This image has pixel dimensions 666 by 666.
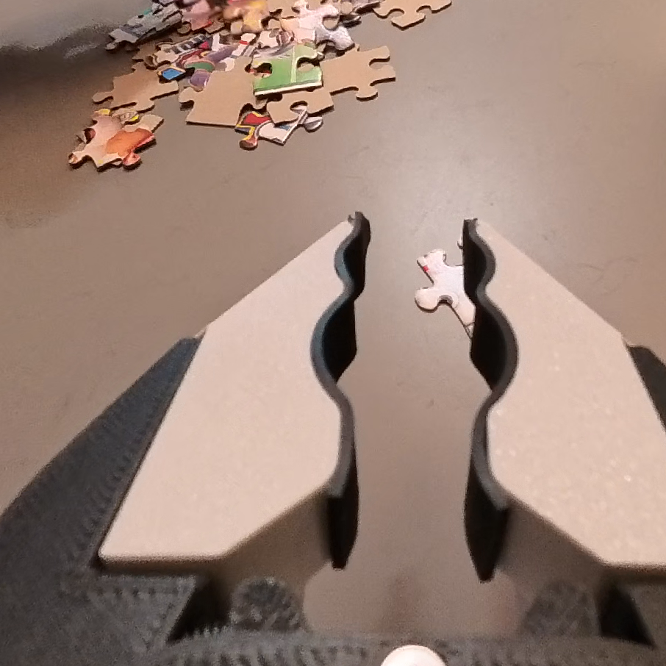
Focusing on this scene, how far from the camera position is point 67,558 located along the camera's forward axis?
0.07 metres

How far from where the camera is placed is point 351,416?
0.269ft

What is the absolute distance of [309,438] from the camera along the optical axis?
80 millimetres

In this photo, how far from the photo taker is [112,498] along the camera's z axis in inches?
3.00

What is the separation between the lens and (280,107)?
1.025 feet

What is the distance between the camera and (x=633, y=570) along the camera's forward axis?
0.202 feet

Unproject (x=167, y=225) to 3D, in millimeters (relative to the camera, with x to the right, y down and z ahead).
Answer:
(-73, -52, 285)

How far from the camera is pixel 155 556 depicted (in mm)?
70

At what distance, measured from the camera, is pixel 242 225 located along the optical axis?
0.27 m

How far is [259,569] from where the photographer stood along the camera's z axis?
70mm
